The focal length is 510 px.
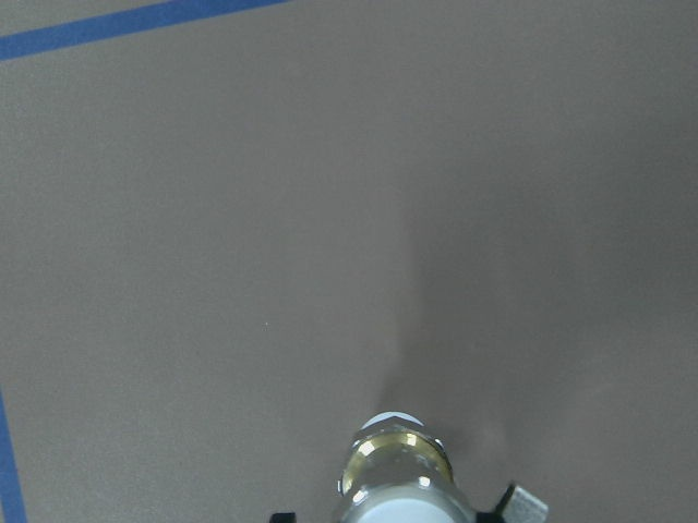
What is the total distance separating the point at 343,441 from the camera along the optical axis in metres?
0.216

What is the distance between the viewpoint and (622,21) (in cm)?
20.9

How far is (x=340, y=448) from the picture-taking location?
0.216 m

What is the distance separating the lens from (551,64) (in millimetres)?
210

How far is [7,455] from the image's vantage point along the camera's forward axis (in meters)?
0.222

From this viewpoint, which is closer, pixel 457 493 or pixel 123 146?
pixel 457 493

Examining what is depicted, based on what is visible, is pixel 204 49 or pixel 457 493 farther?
pixel 204 49

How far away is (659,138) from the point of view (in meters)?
0.209

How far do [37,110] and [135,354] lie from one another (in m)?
0.114

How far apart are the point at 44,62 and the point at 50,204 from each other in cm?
6.1

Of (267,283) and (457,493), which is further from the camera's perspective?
(267,283)

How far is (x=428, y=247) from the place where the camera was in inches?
8.40

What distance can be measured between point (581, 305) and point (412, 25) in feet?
0.449

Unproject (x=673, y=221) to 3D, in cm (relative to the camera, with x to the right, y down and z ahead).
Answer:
(13.5, -1.7, 20.9)

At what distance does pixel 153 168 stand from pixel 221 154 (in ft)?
0.100

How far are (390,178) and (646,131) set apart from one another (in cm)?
10.7

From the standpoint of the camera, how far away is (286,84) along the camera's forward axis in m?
0.214

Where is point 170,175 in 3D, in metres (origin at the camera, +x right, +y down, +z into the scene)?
(-0.076, -0.038, 0.217)

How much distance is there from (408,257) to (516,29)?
0.105 metres

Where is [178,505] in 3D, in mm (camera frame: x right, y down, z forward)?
(-74, 105, 220)

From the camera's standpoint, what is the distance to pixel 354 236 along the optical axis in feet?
0.704
